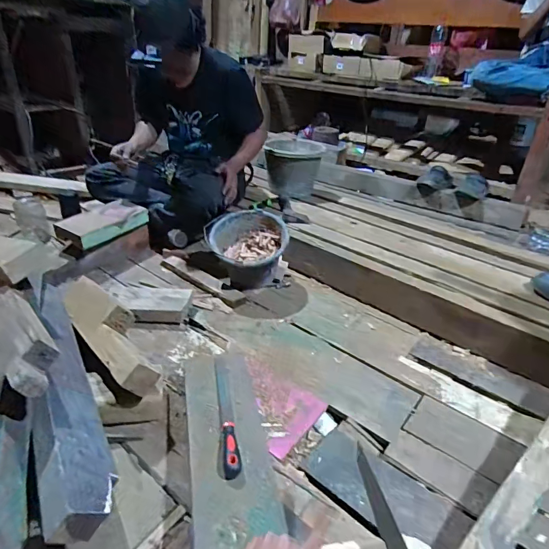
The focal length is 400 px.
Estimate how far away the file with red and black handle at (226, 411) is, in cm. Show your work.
Endpoints: (224, 358), (229, 481)
Real size: about 24.4 cm
Apparent size = sqrt((229 - 224)^2 + (481 - 358)^2) = 123 px
Distance from the camera = focal length * real size / apparent size = 400 * 24.4 / 123 = 79.3 cm
